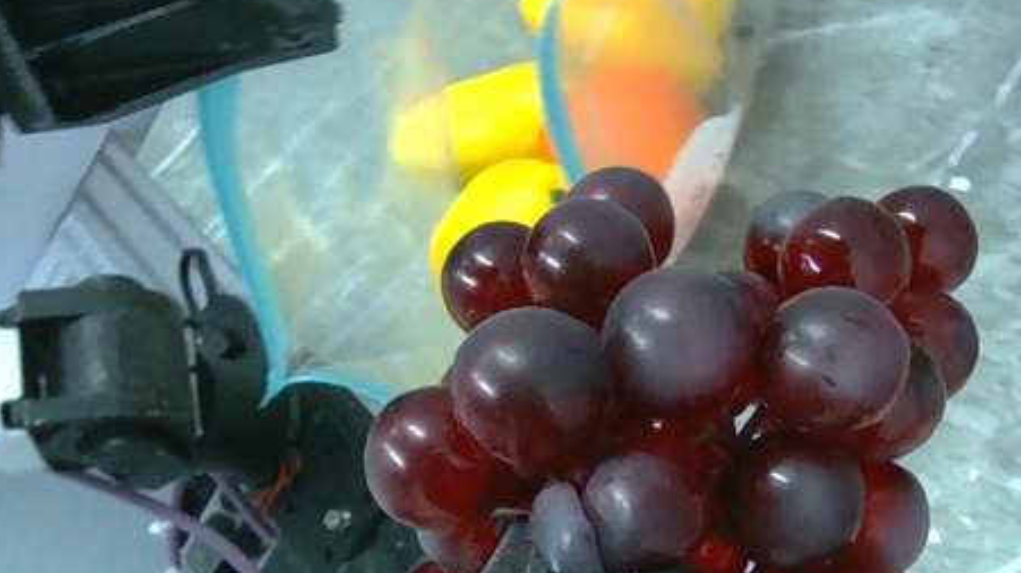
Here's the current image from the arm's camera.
[request] What width must the gripper clear to close on the dark round fruit near x=831, y=363?
(a) 3.6 inches
(b) 0.7 inches
(c) 1.6 inches
(d) 7.8 inches
[reply] (b)
[request] Not the pixel distance, the real one: how far is the yellow pepper near x=646, y=12 from the dark round fruit near x=831, y=363?
(a) 6.5 inches
(b) 12.6 inches
(c) 24.4 inches
(d) 3.4 inches
[reply] (b)
[request] Is the yellow pepper near x=646, y=12 or is the dark reddish fruit near x=931, y=216 the farther one from the camera?
(a) the dark reddish fruit
(b) the yellow pepper
[reply] (b)
